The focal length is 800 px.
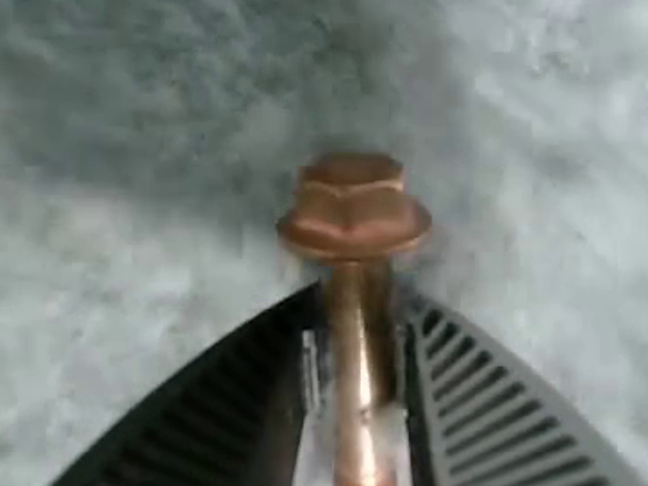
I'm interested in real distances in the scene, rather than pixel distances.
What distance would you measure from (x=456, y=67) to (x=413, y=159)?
0.057 feet

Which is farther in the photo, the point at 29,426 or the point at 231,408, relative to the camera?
the point at 29,426

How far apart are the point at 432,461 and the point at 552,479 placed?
0.55 inches

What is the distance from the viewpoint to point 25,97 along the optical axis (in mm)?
125

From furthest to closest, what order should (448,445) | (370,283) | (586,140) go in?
1. (586,140)
2. (370,283)
3. (448,445)

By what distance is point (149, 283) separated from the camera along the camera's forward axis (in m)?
0.136

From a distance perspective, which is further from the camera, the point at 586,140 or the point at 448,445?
the point at 586,140

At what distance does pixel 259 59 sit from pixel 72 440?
0.071 meters

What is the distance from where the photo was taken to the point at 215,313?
0.139 meters

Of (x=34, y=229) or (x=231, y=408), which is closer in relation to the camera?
(x=231, y=408)

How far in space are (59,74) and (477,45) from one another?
0.068 m

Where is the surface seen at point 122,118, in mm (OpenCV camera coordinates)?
(-32, -20, 128)

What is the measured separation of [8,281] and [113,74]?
0.122 ft

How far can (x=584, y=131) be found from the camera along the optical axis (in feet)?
0.464

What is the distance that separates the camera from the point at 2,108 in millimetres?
125

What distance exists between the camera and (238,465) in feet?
0.318

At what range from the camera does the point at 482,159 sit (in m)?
0.140

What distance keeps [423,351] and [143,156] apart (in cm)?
5.4

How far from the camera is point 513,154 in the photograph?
0.140 m

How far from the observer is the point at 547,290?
148mm

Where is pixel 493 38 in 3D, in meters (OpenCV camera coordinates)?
(0.029, -0.035, 0.134)

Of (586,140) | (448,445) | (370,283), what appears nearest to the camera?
(448,445)

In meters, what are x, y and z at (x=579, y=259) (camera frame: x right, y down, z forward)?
(0.047, 0.003, 0.148)
